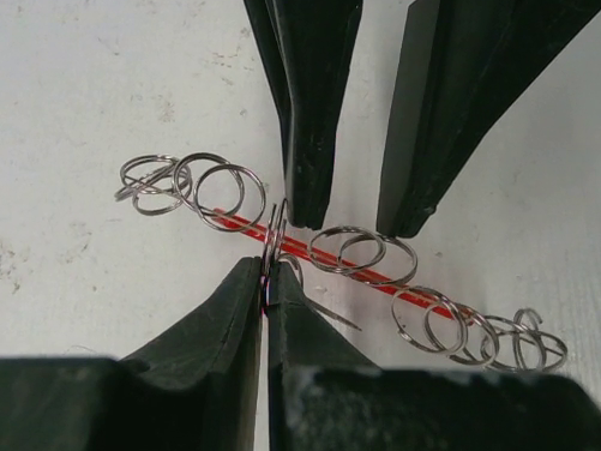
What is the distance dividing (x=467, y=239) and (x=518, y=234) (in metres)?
0.021

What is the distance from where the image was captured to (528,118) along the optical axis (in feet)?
0.762

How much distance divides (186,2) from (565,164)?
0.722ft

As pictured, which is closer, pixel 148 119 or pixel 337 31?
pixel 337 31

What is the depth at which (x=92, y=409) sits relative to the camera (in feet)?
0.110

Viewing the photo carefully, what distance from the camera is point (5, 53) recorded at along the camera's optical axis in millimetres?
327

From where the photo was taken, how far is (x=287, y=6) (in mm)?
90

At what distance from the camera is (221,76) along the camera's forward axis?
27.9cm

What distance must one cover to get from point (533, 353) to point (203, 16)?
24.1 centimetres

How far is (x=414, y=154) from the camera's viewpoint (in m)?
0.121

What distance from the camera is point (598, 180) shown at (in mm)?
220

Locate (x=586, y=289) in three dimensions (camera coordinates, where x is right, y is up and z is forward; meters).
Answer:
(0.115, -0.026, 0.212)

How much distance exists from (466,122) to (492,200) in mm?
130

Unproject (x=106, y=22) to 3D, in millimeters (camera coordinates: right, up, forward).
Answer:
(-119, 125, 310)

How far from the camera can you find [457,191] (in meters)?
0.234

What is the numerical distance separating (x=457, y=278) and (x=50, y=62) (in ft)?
0.886

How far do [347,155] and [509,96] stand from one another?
0.147 meters

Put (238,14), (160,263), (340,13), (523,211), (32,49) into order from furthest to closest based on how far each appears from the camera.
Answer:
(32,49), (238,14), (160,263), (523,211), (340,13)

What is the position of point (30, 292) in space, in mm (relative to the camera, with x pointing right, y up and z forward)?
(-149, -37, 282)

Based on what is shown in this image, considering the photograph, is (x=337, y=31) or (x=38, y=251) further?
(x=38, y=251)

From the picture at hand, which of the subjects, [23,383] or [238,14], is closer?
[23,383]

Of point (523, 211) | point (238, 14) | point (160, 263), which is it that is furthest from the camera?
point (238, 14)

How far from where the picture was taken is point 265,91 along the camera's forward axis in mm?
270
